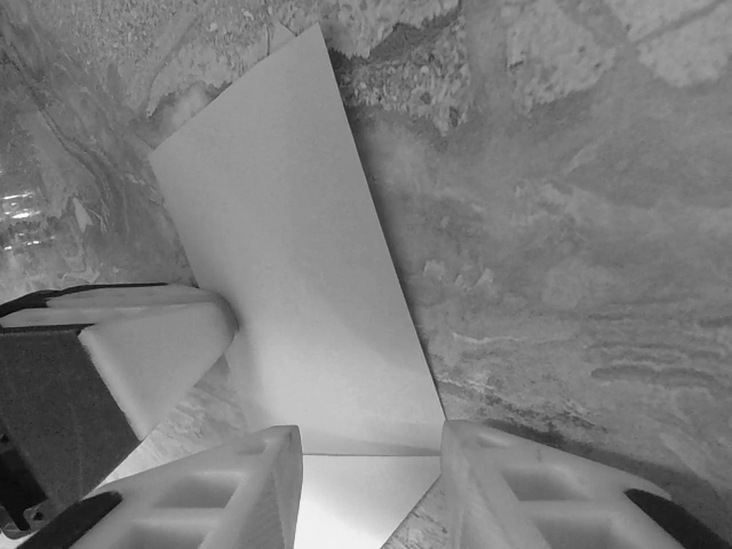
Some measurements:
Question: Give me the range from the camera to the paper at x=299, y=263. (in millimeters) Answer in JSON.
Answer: {"result_mm": 120}

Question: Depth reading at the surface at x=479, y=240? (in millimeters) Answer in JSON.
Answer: {"result_mm": 85}

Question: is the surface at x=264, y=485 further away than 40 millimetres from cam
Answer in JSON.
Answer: {"result": true}

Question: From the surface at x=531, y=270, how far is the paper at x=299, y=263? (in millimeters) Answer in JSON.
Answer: {"result_mm": 62}

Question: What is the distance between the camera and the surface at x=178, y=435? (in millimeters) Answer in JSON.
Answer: {"result_mm": 240}

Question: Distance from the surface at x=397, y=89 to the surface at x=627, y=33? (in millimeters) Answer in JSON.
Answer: {"result_mm": 39}

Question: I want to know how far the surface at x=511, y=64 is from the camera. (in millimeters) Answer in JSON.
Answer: {"result_mm": 71}

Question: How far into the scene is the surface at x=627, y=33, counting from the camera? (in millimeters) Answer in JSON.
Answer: {"result_mm": 60}

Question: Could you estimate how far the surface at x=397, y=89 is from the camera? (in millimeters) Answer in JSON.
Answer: {"result_mm": 86}

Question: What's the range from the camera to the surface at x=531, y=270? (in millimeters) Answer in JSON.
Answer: {"result_mm": 80}

